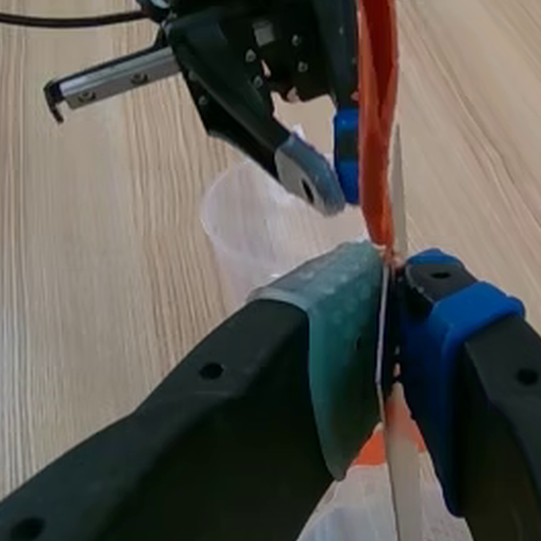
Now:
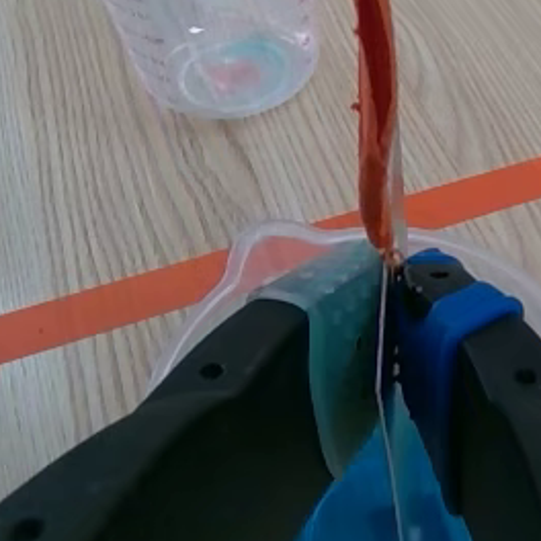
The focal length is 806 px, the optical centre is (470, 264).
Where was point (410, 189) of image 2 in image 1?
hidden
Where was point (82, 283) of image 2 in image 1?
hidden
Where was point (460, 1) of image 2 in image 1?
[468, 257]
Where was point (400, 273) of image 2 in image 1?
on the gripper
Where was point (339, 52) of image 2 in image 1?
hidden
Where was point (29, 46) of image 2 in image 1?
[154, 275]
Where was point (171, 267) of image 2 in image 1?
hidden
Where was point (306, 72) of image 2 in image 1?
hidden
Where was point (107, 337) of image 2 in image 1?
hidden
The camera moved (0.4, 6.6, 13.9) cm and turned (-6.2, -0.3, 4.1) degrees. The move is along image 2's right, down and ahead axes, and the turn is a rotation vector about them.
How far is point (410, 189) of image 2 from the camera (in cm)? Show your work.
Same point in image 1: hidden, so can't triangulate
Depth by eye ≈ 31.5 cm
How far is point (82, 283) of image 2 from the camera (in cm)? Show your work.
Same point in image 1: hidden, so can't triangulate
Depth by eye ≈ 28.4 cm
